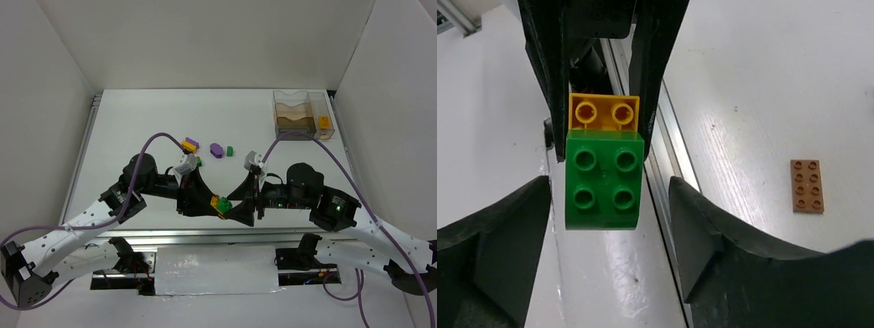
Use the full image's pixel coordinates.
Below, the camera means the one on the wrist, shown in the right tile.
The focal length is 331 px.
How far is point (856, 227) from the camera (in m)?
0.363
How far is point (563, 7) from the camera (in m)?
0.139
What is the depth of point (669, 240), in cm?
42.4
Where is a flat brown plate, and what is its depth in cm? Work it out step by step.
Position in the image: (807, 185)
Opposite edges: (805, 159), (809, 213)
Size in the image = sqrt((809 - 805)^2 + (213 - 159)^2) = 54 px
Physical size: about 6.6 cm
Distance = focal length * physical size / size in the image = 331 * 6.6 / 54 = 40.5 cm
